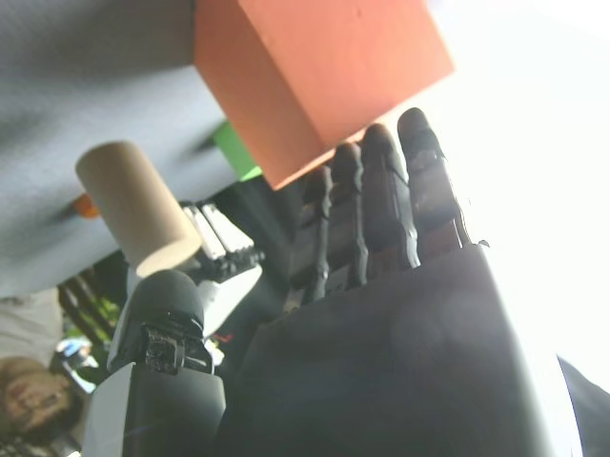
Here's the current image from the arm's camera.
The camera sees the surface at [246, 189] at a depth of 0.768 meters.
